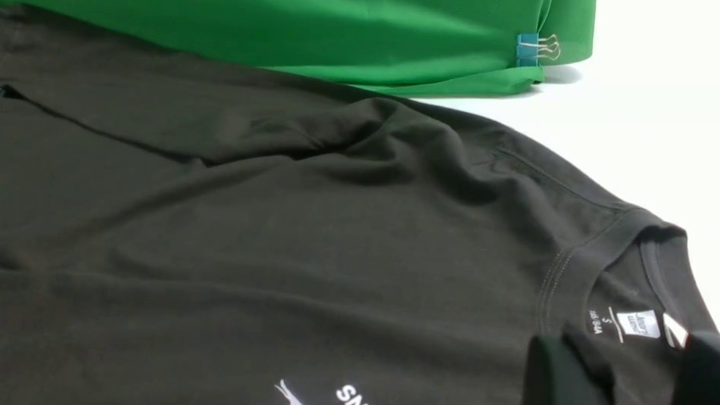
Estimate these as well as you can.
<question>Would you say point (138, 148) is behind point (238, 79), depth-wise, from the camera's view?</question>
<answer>no</answer>
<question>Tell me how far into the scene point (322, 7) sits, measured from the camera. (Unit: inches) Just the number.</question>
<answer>26</answer>
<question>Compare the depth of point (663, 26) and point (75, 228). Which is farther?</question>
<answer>point (663, 26)</answer>
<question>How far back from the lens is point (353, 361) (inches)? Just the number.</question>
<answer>14</answer>
